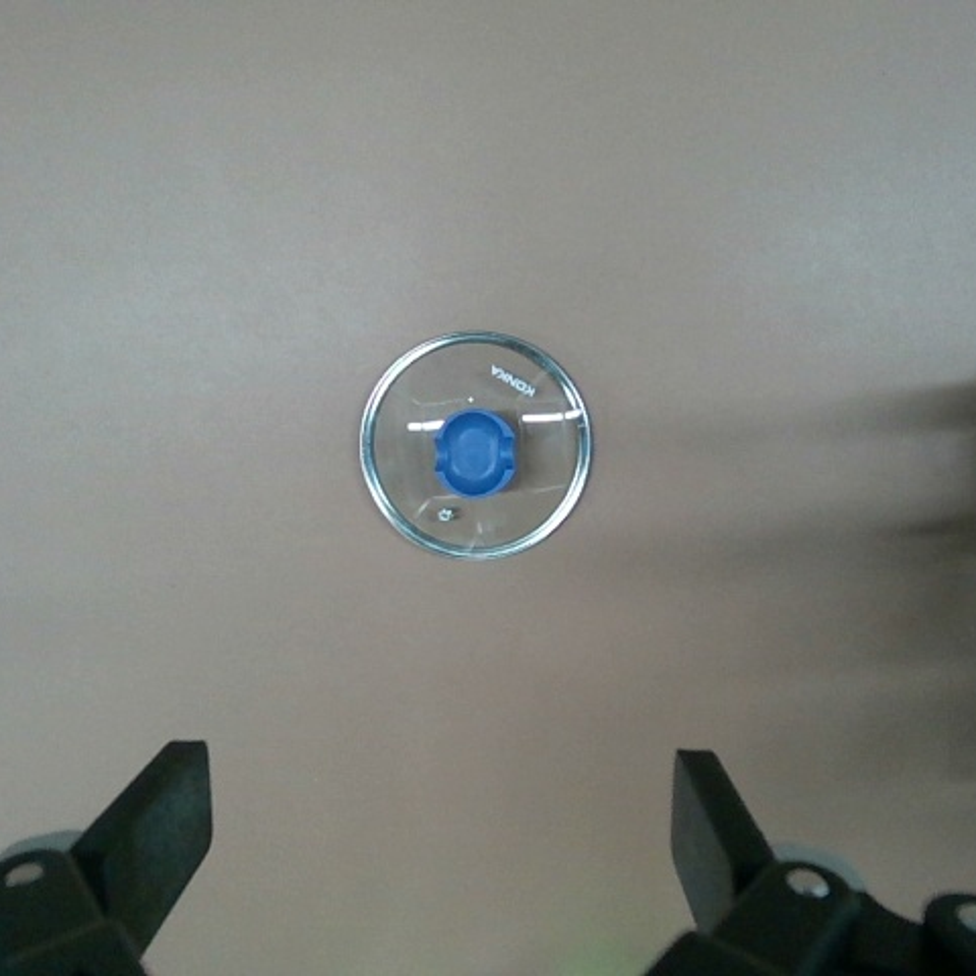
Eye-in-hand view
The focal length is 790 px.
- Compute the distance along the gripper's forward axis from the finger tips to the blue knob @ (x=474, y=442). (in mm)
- 384 millimetres
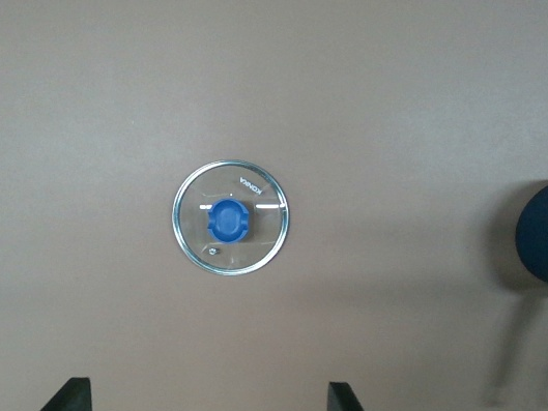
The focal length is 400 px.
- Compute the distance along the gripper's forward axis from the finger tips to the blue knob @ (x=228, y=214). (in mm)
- 391 millimetres
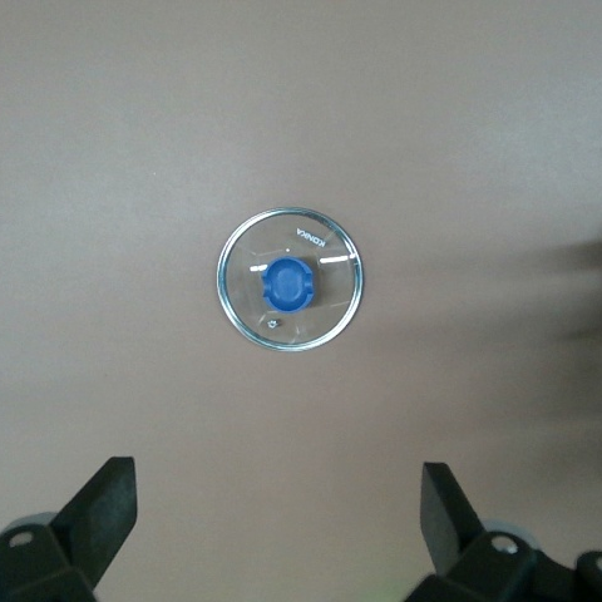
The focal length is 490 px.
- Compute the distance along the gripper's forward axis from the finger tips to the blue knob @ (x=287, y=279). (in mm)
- 371 millimetres
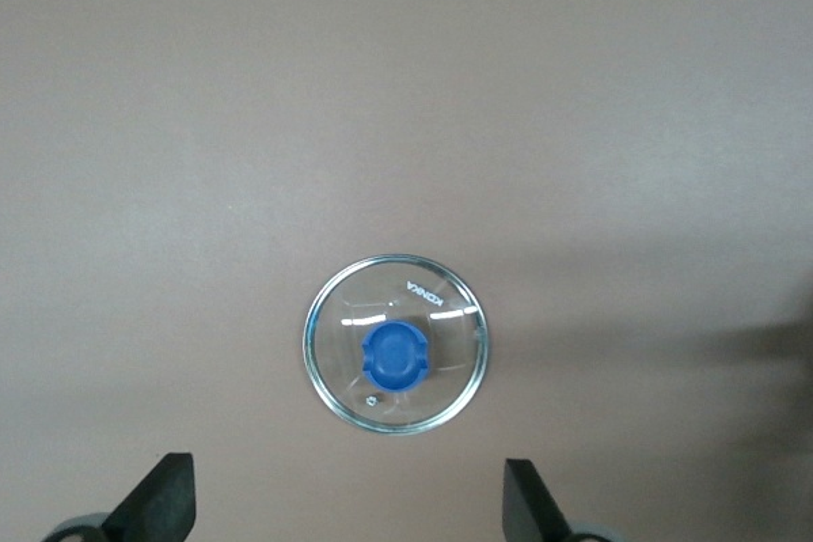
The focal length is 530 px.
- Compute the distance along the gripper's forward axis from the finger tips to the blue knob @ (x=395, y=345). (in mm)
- 280 millimetres
